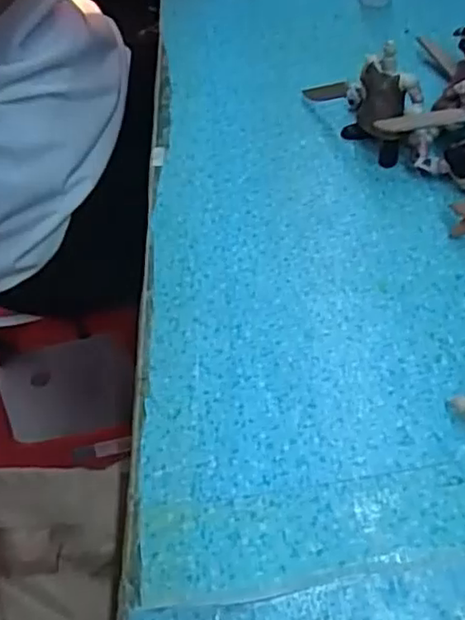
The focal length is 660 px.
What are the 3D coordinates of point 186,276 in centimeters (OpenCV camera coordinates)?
(-2.1, -1.6, 31.0)

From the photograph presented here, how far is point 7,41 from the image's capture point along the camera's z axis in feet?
1.660

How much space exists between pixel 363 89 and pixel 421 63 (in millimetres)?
93

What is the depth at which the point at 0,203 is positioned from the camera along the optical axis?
528mm

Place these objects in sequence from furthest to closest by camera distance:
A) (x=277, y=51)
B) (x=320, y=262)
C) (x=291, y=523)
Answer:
1. (x=277, y=51)
2. (x=320, y=262)
3. (x=291, y=523)

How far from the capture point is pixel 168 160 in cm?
36.2

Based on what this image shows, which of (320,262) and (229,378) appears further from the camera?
(320,262)

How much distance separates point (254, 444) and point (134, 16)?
39.84 inches

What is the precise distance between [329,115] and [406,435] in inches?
7.96

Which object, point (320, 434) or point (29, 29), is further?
point (29, 29)

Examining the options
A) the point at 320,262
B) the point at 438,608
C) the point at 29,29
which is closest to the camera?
the point at 438,608

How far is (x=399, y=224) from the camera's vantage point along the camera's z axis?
320 mm

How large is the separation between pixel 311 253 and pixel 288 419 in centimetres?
8.7

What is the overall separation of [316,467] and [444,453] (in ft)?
0.161

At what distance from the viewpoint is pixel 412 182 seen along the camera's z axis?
338 millimetres

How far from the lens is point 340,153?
1.166 feet

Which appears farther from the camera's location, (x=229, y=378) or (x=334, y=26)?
(x=334, y=26)

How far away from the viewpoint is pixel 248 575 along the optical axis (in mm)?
228

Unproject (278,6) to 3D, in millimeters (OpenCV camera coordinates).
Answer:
(33, -219, 463)

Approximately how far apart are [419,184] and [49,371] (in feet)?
3.010

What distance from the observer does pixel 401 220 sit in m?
0.322

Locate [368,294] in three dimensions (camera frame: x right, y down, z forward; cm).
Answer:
(6.2, -0.7, 29.6)

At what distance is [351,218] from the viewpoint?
324 mm
